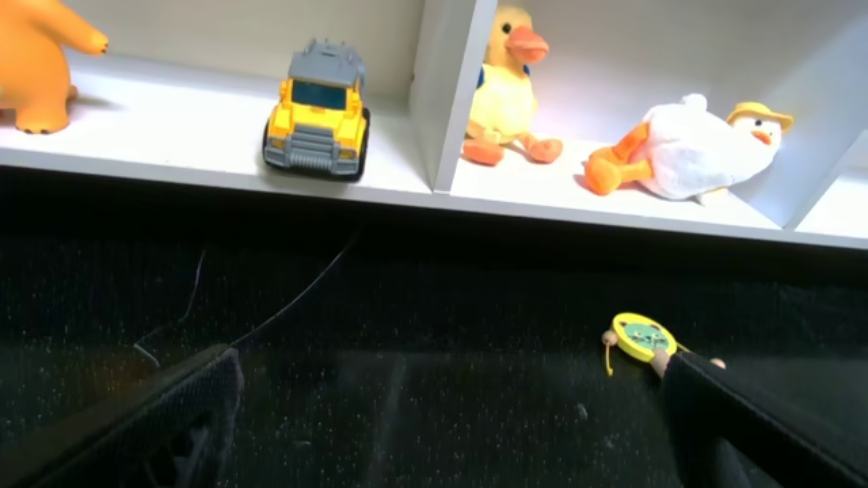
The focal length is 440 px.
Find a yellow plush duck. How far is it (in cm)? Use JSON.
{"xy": [505, 102], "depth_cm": 35.7}
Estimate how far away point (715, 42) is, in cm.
42.4
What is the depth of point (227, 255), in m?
0.34
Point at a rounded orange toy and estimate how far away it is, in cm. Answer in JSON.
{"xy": [41, 26], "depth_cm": 24.8}
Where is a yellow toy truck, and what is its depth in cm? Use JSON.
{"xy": [315, 140], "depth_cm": 25.4}
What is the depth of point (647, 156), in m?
0.35
